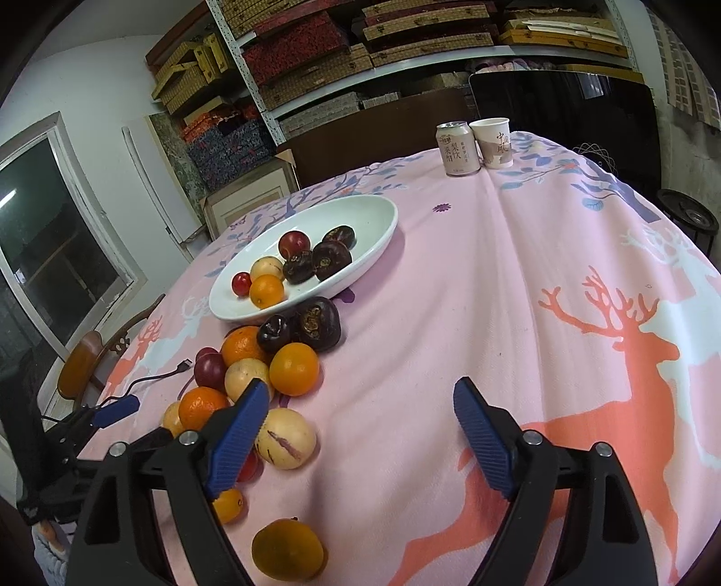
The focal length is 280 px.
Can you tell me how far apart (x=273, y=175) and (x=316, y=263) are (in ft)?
3.794

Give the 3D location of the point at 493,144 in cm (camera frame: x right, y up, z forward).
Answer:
(21.5, 26.9, 36.2)

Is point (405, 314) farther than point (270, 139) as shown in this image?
No

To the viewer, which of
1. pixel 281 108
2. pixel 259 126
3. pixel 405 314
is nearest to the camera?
pixel 405 314

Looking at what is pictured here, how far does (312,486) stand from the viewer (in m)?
0.142

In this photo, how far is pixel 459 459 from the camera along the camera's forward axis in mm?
119

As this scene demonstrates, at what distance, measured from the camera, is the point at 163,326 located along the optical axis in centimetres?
38.4

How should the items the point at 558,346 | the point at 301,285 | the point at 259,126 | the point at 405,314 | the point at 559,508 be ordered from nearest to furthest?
the point at 559,508 < the point at 558,346 < the point at 405,314 < the point at 301,285 < the point at 259,126

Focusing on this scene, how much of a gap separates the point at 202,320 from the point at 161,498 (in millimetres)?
259

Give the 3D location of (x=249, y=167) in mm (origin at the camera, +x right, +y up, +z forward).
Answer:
(-629, 780, 1310)

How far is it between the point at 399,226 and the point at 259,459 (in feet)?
0.976

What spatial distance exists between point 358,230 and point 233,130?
148.1cm

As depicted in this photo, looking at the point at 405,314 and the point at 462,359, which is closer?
the point at 462,359

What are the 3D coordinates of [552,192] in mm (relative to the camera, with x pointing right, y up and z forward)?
(237, 145, 265)

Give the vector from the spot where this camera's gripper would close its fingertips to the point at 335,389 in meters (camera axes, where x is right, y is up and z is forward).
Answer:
(-0.020, -0.022, 0.065)

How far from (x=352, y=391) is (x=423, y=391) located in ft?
0.165

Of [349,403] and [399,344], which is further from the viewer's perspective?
[399,344]

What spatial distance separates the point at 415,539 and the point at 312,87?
1.372 metres

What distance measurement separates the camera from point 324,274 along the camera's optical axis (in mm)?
265

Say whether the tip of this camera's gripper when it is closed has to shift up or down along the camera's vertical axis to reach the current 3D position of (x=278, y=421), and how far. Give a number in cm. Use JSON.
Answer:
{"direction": "down", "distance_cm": 3.1}

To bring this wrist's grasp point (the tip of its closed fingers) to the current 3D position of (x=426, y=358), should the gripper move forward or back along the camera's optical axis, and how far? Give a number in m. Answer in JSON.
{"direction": "forward", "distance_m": 0.055}

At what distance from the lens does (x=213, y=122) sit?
3.821 feet

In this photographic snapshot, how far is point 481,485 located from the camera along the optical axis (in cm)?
10.5

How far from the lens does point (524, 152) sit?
1.311 ft

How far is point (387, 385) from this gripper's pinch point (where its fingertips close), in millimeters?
56

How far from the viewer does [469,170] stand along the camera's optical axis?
0.399 metres

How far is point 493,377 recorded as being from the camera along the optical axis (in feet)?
0.479
